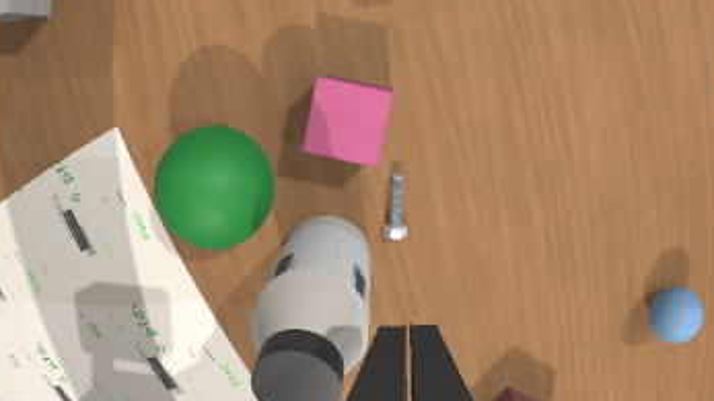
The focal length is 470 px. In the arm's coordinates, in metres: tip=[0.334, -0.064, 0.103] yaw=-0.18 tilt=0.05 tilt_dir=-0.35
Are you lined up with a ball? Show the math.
Ball: at (215, 188)
Going straight down, the gripper lands at: (394, 221)
Gap right in the picture ~ -0.072 m
Gap up in the picture ~ 0.033 m
Picture right, in the arm's axes = (cos(yaw), sin(yaw)) = (cos(-0.18), sin(-0.18)) = (0.984, -0.179)
Picture up, in the arm's axes = (-sin(yaw), cos(yaw)) = (0.179, 0.984)
Move = gap right * picture right + gap up * picture up = -0.072 * (0.984, -0.179) + 0.033 * (0.179, 0.984) = (-0.065, 0.045) m
Target = tip + move = (0.334, -0.064) + (-0.065, 0.045) = (0.269, -0.019) m
Distance to move = sqrt((-0.065)**2 + 0.045**2) = 0.079 m
Lined up (within 0.02 m)? 0.079 >= 0.02, so no
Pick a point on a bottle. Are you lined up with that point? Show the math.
Bottle: at (311, 319)
Going straight down, the gripper lands at: (394, 221)
Gap right in the picture ~ -0.031 m
Gap up in the picture ~ -0.006 m
Picture right, in the arm's axes = (cos(yaw), sin(yaw)) = (cos(-0.18), sin(-0.18)) = (0.984, -0.179)
Picture up, in the arm's axes = (-sin(yaw), cos(yaw)) = (0.179, 0.984)
Move = gap right * picture right + gap up * picture up = -0.031 * (0.984, -0.179) + (-0.006) * (0.179, 0.984) = (-0.032, 0.000) m
Target = tip + move = (0.334, -0.064) + (-0.032, 0.000) = (0.302, -0.064) m
Distance to move = sqrt((-0.032)**2 + 0.000**2) = 0.032 m
Lined up (within 0.02 m)? 0.032 >= 0.02, so no
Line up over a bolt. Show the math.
Bolt: at (396, 208)
Going straight down, the gripper lands at: (394, 221)
Gap right in the picture ~ 0.001 m
Gap up in the picture ~ 0.007 m
Picture right, in the arm's axes = (cos(yaw), sin(yaw)) = (cos(-0.18), sin(-0.18)) = (0.984, -0.179)
Picture up, in the arm's axes = (-sin(yaw), cos(yaw)) = (0.179, 0.984)
Move = gap right * picture right + gap up * picture up = 0.001 * (0.984, -0.179) + 0.007 * (0.179, 0.984) = (0.002, 0.007) m
Target = tip + move = (0.334, -0.064) + (0.002, 0.007) = (0.336, -0.057) m
Distance to move = sqrt(0.002**2 + 0.007**2) = 0.007 m
Lined up before the move (within 0.02 m)? 0.007 < 0.02, so yes
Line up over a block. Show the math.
Block: at (346, 120)
Going straight down, the gripper lands at: (394, 221)
Gap right in the picture ~ -0.020 m
Gap up in the picture ~ 0.054 m
Picture right, in the arm's axes = (cos(yaw), sin(yaw)) = (cos(-0.18), sin(-0.18)) = (0.984, -0.179)
Picture up, in the arm's axes = (-sin(yaw), cos(yaw)) = (0.179, 0.984)
Move = gap right * picture right + gap up * picture up = -0.020 * (0.984, -0.179) + 0.054 * (0.179, 0.984) = (-0.010, 0.057) m
Target = tip + move = (0.334, -0.064) + (-0.010, 0.057) = (0.324, -0.007) m
Distance to move = sqrt((-0.010)**2 + 0.057**2) = 0.058 m
Lined up before the move (within 0.02 m)? 0.058 >= 0.02, so no
